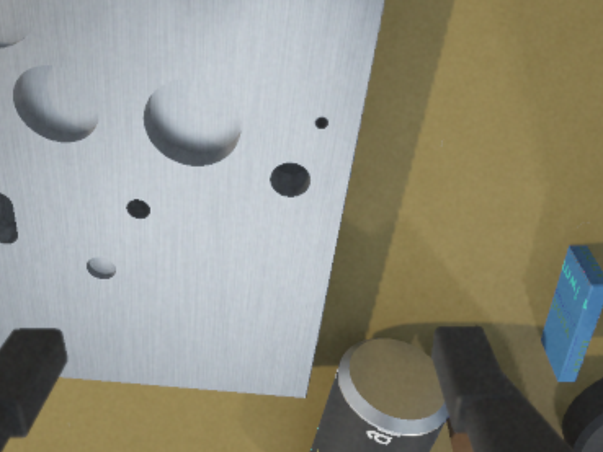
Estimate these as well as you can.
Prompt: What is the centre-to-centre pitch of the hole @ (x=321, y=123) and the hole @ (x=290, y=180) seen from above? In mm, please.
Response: 26

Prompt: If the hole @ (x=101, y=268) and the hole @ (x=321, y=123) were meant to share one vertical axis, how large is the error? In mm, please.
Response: 110

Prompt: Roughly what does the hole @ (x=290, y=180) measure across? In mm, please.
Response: 15

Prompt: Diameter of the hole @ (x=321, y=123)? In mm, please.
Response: 5

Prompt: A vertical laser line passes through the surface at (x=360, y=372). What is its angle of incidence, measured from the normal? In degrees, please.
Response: 90

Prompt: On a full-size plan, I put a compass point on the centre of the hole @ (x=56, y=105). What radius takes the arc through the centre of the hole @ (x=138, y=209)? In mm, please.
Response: 47

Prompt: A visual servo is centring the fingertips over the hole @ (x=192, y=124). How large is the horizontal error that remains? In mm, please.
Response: 32

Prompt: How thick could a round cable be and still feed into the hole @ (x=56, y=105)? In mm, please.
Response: 28

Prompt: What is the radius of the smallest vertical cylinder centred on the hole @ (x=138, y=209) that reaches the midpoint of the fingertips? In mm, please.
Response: 71

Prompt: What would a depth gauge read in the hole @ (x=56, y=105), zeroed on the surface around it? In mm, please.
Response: 7

